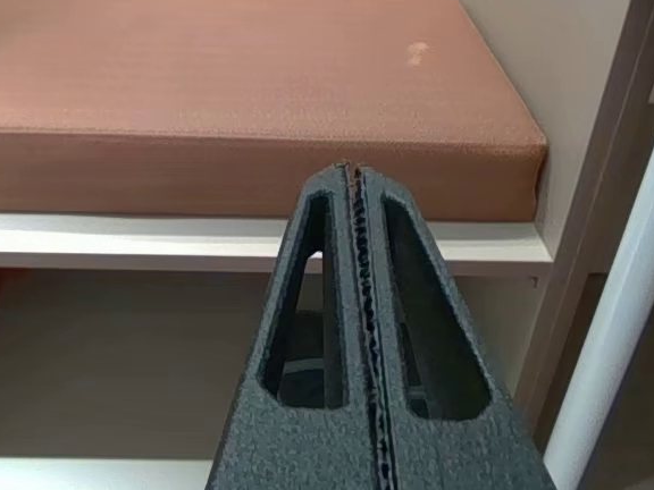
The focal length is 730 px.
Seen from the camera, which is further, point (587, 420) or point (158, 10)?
point (158, 10)

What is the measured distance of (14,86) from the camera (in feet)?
2.196

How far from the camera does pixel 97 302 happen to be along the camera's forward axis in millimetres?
1066

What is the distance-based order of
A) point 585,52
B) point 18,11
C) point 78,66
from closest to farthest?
1. point 585,52
2. point 78,66
3. point 18,11

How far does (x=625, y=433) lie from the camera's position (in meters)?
1.044

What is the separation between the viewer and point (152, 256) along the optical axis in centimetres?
63.4

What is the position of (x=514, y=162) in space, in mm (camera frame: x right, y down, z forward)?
(167, -74, 664)

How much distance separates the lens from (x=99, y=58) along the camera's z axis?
729 mm

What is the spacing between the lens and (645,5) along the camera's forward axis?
1.734 ft

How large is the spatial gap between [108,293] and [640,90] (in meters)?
0.787

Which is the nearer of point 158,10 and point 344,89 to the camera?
point 344,89

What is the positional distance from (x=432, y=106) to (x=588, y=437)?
33.8 cm

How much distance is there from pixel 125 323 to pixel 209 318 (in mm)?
121

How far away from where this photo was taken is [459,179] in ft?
2.195

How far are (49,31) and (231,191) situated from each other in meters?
0.314

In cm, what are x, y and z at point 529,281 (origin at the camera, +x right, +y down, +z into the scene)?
(19.2, 3.4, 71.1)

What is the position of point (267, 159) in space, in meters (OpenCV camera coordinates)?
(-0.053, -0.076, 0.643)

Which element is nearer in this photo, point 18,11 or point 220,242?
point 220,242

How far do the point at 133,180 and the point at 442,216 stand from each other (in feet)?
0.935

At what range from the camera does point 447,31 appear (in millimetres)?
856

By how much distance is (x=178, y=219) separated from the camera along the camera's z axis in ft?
2.196

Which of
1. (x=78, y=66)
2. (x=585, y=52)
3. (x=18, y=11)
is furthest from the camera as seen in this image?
(x=18, y=11)

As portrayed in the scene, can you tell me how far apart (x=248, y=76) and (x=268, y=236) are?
0.558 feet
